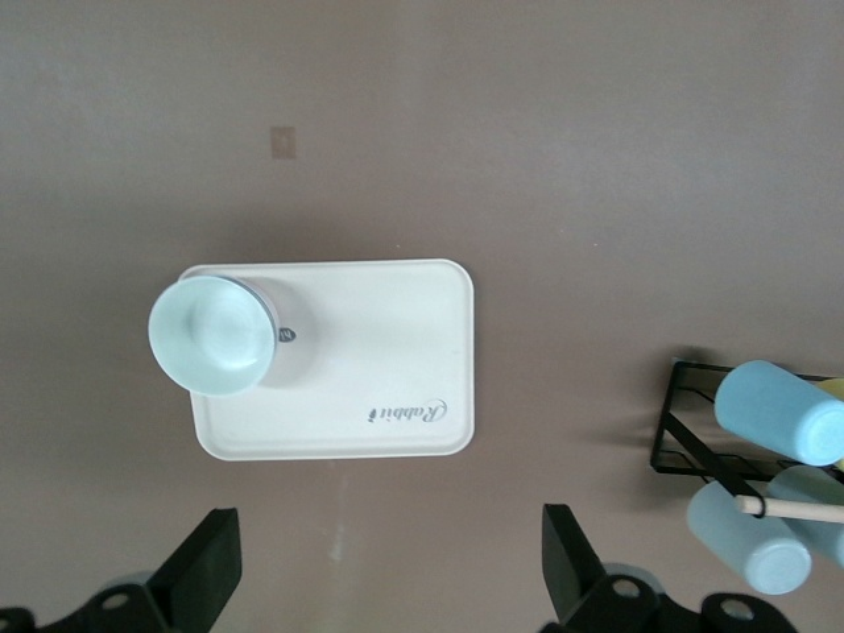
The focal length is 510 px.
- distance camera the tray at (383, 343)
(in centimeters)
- 54.4 centimeters
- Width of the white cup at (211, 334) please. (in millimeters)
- 123 millimeters
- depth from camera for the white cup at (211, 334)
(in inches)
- 20.6 inches
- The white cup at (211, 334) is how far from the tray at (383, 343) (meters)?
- 0.176 meters
